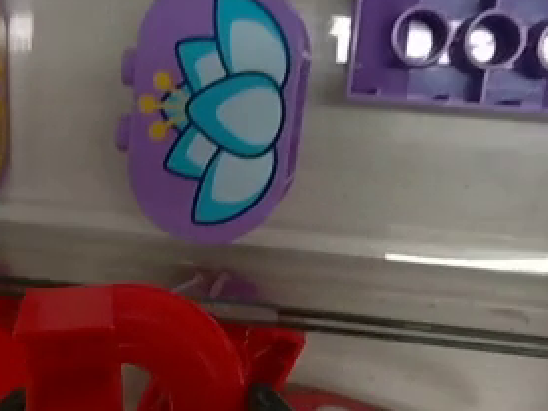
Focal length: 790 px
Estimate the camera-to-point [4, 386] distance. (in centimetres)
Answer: 19.7 centimeters
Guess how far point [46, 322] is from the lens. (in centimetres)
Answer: 12.6 centimeters
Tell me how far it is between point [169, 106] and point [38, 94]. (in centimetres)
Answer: 5.5 centimeters
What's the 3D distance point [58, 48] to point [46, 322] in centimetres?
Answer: 11.4 centimeters
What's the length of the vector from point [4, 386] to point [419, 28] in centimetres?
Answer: 13.6 centimeters
